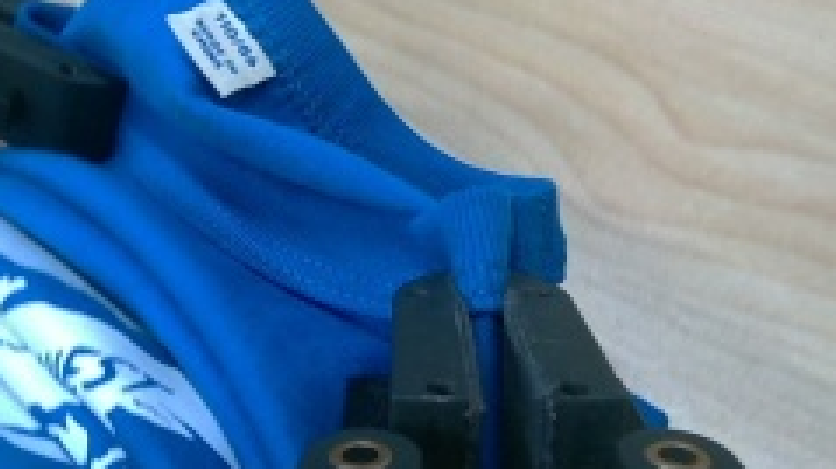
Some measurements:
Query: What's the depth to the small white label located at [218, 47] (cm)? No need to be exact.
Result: 12 cm.
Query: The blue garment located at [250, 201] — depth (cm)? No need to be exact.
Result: 13 cm.
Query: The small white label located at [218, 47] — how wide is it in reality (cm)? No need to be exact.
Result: 1 cm.
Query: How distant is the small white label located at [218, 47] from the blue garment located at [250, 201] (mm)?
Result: 26 mm.
